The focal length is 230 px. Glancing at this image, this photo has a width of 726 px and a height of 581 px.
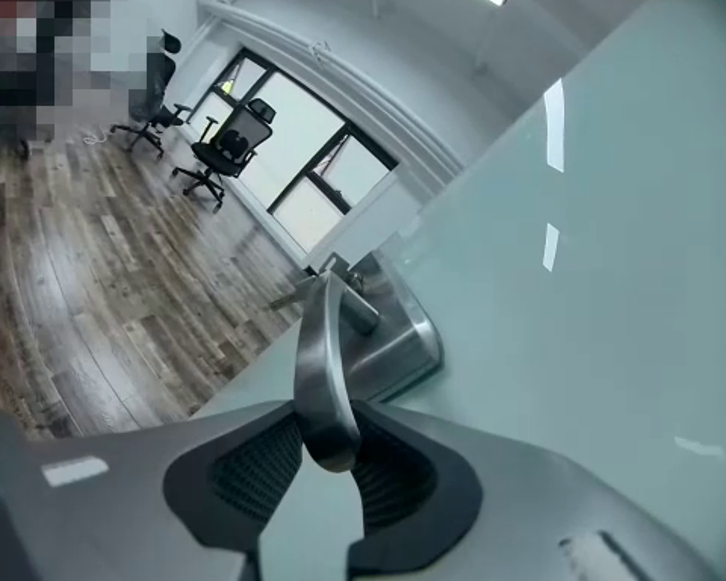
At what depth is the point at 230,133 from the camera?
175.2 cm

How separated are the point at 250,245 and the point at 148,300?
1196 millimetres

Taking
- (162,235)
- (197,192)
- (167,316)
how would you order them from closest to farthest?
1. (167,316)
2. (162,235)
3. (197,192)

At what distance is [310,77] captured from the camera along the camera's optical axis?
2.033m

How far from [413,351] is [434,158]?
7.927ft

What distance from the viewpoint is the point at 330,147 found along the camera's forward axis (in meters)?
2.369

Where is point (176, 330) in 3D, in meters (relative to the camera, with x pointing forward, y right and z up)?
(0.938, -0.963, -0.219)

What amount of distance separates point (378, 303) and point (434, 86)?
112.33 inches

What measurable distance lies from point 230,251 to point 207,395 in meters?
1.230

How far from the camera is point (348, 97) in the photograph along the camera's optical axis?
204.6 cm

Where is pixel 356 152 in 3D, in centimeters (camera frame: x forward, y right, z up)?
(237.6, -4.0, 158.5)

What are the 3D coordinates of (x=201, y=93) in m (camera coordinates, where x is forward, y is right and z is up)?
(2.079, -2.159, 2.831)

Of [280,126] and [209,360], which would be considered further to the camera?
[280,126]

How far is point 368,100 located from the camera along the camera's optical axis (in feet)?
6.560

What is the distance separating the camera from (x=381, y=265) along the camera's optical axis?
0.634 feet

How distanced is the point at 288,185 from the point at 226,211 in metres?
0.836

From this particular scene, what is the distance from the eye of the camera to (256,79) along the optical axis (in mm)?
2142

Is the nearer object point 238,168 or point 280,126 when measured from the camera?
point 238,168

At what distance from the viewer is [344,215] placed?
2.545 meters

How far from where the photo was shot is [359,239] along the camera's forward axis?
7.902ft

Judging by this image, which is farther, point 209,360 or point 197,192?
point 197,192

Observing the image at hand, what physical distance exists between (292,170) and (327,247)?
107.0 centimetres

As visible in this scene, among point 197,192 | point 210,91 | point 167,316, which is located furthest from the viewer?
point 210,91
